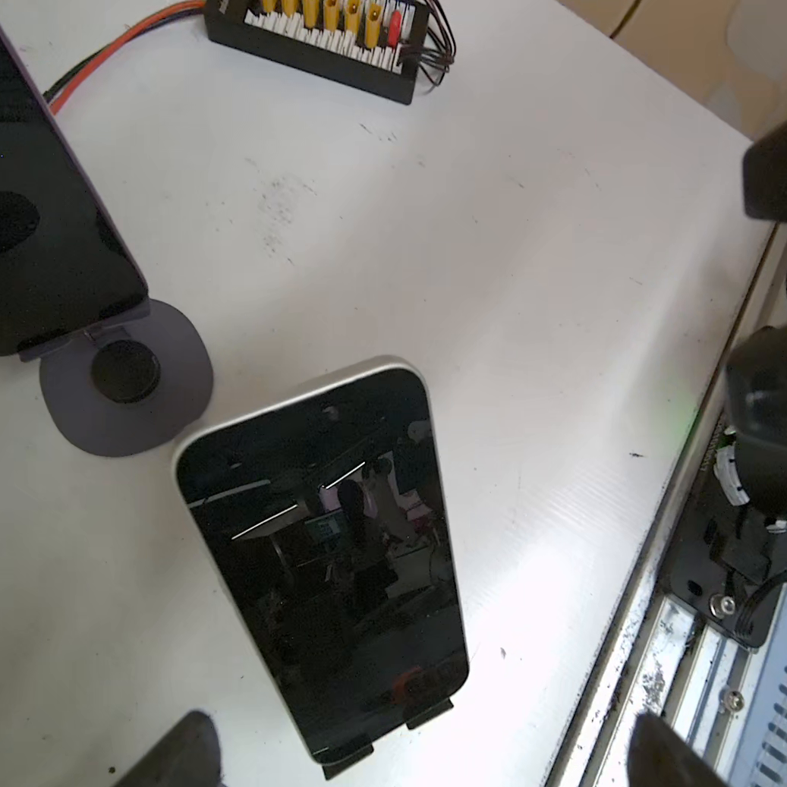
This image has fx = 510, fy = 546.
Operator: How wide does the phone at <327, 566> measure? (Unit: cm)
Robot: 6.8 centimetres
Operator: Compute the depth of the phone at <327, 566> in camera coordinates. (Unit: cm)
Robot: 15.8 centimetres
